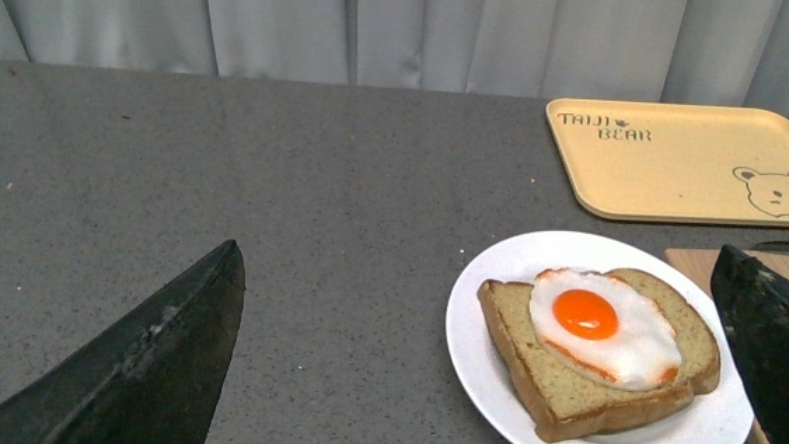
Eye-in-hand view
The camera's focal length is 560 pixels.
Input: Vertical misalignment, gripper frame, to the fried egg: how much and which way in mm? Roughly is fine. Format: JSON Use signs: + is up.
Output: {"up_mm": -195}
Input: how much do we shift the wrist sideways to center the fingers on the fried egg
[mm] Roughly is fine. Format: JSON Count left as positive.
Output: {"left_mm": -102}
Input: Is the gripper going to be short of the fried egg even after moving 70 millimetres in the direction it points? Format: JSON
Output: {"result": true}
